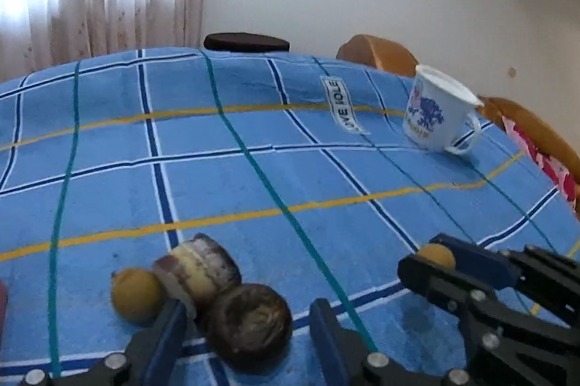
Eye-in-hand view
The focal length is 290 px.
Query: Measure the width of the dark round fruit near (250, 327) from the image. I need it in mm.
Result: 37 mm
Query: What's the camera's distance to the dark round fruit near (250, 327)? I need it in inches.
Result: 4.4 in
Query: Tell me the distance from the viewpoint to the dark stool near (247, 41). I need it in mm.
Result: 1609 mm
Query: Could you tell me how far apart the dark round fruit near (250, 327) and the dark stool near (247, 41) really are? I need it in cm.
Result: 200.1 cm
